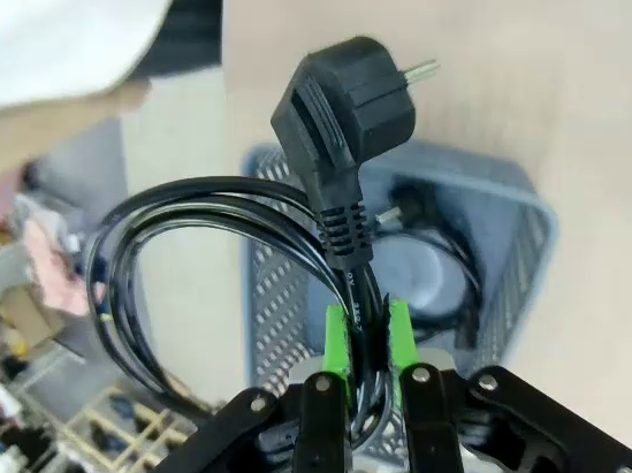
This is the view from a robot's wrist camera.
The z-distance from the camera to the surface at column 347, row 124 is 0.4 feet.
The z-distance from the camera to the surface at column 83, row 432 is 8.3 feet.
The z-distance from the camera to the surface at column 138, row 162 is 5.9 feet.
The z-distance from the camera to the surface at column 42, row 6 is 0.9 feet.
The z-distance from the camera to the surface at column 248, row 143 is 1.4 feet.
The z-distance from the camera to the surface at column 42, row 162 is 7.0 feet.
